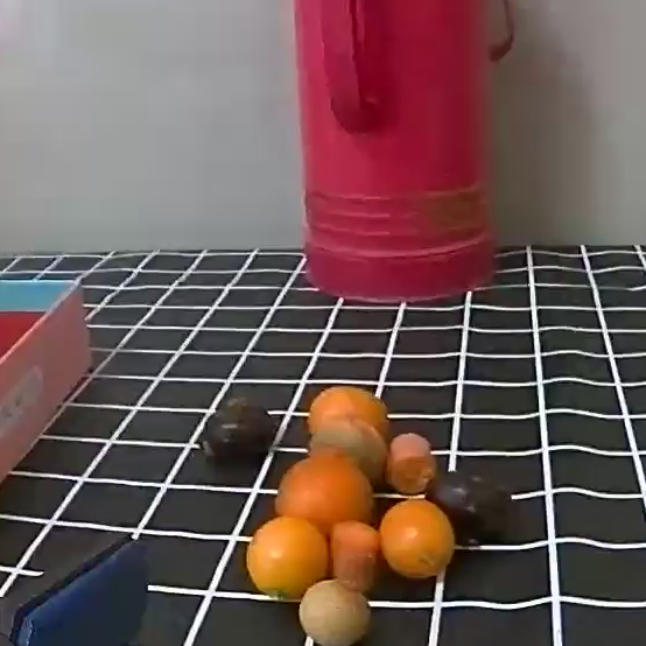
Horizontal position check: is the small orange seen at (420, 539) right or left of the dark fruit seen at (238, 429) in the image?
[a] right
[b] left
a
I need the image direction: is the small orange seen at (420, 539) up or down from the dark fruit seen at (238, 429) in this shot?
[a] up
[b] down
b
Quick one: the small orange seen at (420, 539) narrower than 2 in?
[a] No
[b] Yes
b
